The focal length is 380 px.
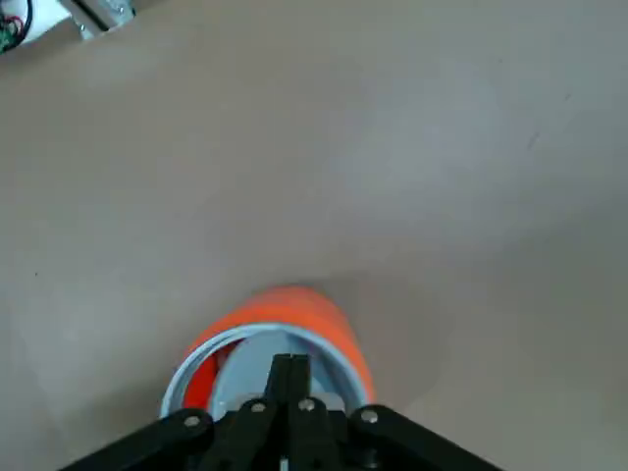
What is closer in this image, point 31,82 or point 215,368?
point 215,368

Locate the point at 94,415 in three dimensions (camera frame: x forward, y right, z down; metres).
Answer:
(0.503, -0.294, 0.238)

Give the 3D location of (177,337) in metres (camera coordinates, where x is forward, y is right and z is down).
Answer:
(0.503, -0.184, 0.133)

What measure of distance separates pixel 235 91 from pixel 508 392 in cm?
54.0

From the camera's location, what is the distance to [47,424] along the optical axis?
0.503 meters

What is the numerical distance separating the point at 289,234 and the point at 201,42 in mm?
285

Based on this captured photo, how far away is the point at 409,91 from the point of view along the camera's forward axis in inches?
19.93

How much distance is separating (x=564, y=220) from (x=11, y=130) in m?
0.753

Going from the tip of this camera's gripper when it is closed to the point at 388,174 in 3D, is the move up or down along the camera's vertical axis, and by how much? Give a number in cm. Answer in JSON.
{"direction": "up", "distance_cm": 13.8}

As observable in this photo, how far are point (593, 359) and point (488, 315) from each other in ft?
0.493

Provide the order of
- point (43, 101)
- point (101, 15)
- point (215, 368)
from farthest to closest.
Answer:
point (43, 101) > point (101, 15) > point (215, 368)

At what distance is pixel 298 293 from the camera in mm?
448

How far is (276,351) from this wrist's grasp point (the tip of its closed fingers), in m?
0.150

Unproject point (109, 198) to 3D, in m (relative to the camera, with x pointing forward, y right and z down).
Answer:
(0.507, -0.276, -0.052)

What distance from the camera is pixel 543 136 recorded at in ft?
1.652

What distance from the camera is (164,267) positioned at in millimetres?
505

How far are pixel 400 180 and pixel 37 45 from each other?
0.521 meters

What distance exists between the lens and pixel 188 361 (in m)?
0.293

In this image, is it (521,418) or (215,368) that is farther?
(521,418)

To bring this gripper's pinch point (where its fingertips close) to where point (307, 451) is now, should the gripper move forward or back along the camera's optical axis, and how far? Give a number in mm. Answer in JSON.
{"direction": "back", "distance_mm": 74}

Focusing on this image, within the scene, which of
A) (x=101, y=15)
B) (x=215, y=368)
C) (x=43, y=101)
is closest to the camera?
(x=215, y=368)

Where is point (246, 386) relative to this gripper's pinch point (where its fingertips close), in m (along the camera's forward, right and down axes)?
(0.140, -0.045, 0.062)

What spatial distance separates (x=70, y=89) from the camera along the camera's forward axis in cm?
51.0

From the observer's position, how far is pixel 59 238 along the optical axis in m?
0.507

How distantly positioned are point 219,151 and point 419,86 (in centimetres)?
28.1

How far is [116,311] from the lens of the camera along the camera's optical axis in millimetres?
505
